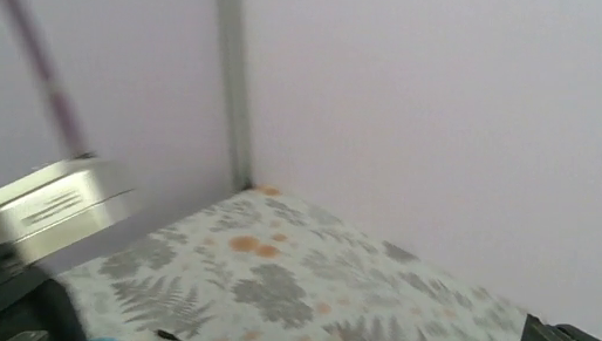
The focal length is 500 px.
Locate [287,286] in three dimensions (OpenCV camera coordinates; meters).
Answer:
(-0.018, 0.152, 0.655)

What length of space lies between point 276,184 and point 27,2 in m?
0.471

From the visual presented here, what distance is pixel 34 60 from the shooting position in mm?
621

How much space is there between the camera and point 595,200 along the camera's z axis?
1.673 feet

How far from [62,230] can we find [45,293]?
52mm

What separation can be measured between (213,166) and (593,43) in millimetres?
610

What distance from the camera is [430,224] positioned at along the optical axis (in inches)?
26.57

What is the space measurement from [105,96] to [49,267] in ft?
0.847

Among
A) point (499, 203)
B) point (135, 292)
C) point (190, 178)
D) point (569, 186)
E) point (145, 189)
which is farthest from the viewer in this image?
point (190, 178)

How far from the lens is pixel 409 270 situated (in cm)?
68.6

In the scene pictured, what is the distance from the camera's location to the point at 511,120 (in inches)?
21.39

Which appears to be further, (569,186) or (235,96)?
(235,96)

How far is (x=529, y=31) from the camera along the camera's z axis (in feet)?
1.636

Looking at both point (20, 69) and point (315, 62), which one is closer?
point (20, 69)

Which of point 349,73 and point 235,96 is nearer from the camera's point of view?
point 349,73

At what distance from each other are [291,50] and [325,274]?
12.95 inches

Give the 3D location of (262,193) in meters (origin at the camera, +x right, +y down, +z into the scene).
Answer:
(-0.067, 0.041, 0.876)

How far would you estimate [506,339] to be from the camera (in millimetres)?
571

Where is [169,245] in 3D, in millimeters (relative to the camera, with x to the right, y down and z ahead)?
(-196, 111, 740)

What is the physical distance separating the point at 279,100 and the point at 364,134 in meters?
0.175

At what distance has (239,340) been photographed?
1.871ft

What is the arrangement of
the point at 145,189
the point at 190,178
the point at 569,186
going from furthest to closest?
1. the point at 190,178
2. the point at 145,189
3. the point at 569,186

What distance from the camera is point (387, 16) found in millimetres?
611
